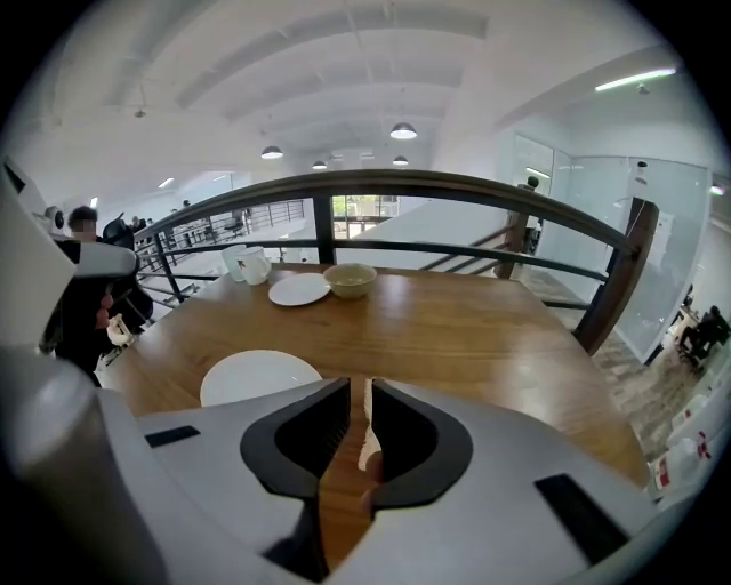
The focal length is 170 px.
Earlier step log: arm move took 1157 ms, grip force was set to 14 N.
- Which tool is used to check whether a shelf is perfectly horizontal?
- A spirit level
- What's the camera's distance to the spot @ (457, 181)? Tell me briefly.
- 42.0 cm or so.
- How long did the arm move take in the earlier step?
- The arm move took 1157 ms.
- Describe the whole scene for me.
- A gripper with black fingertips reaches over a wooden table that holds some white plates, a bowl and cups. Behind the table is a dark railing overlooking a large, bright indoor space with a curved white ceiling and hanging lamps. A person stands off to the left, and there are glass partitions on the right.
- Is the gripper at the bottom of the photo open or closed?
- The gripper is slightly open, with a narrow gap between its black jaws.
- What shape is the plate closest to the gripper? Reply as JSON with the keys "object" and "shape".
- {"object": "plate", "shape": "round"}
